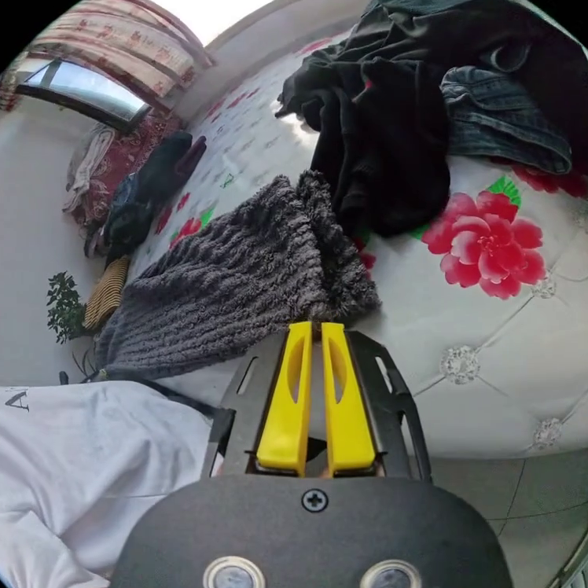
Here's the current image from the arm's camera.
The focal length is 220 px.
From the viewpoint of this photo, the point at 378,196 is 0.29 metres away.
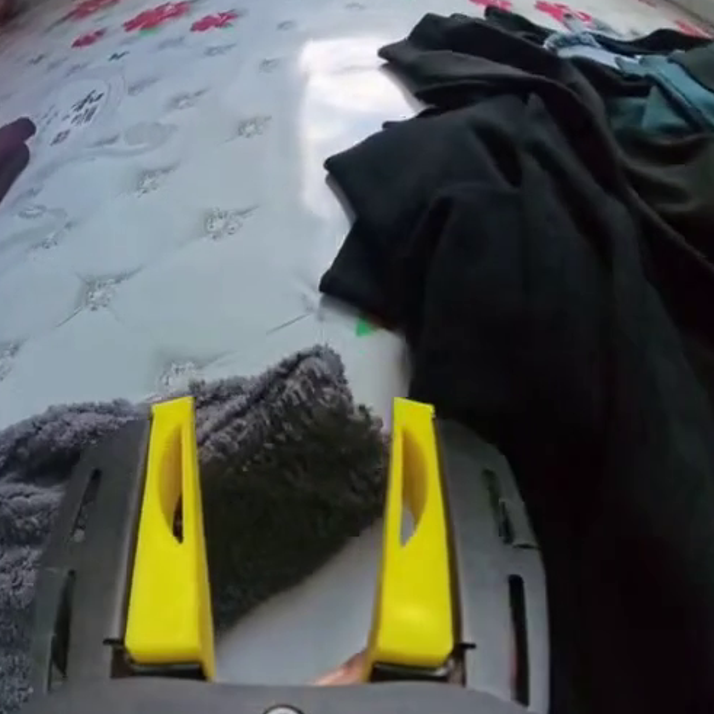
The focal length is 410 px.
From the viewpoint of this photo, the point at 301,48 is 0.59 metres away.
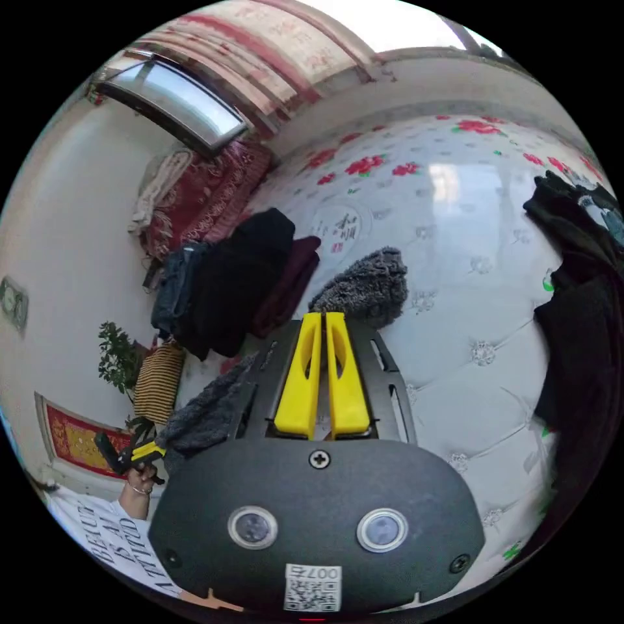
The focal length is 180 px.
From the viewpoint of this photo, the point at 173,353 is 0.81 metres away.
